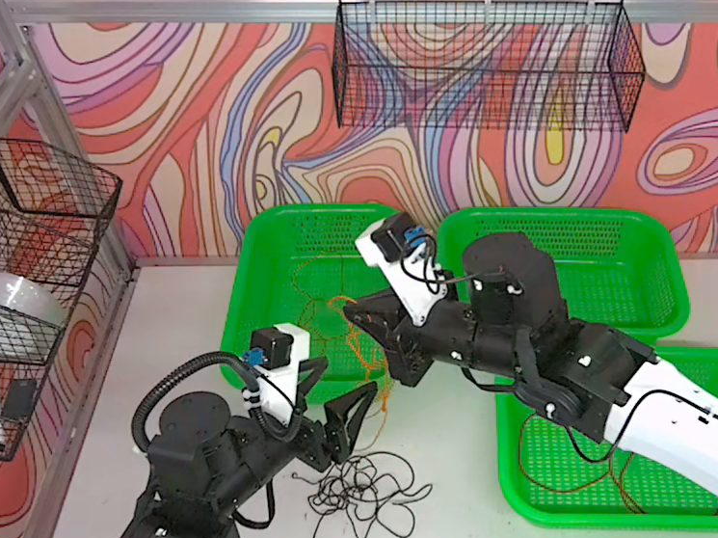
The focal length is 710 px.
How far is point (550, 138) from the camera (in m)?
1.12
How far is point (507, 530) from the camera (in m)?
0.92
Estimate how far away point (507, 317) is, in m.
0.55
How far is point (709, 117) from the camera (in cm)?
109.0
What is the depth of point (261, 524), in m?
0.66
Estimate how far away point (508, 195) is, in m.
1.19
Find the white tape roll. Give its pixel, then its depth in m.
(24, 311), 0.715 m
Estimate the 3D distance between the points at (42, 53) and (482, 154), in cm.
65.0
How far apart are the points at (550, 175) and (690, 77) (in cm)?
25.3
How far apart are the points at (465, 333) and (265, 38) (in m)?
0.61
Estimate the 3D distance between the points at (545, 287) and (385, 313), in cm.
16.3
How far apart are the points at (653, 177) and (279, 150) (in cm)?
61.5
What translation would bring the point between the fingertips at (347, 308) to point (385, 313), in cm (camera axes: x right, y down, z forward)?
4.1, 0.7, -6.1
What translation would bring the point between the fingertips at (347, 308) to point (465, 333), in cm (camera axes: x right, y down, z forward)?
11.2, 2.4, -9.5
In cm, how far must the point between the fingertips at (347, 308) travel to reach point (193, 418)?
18.9
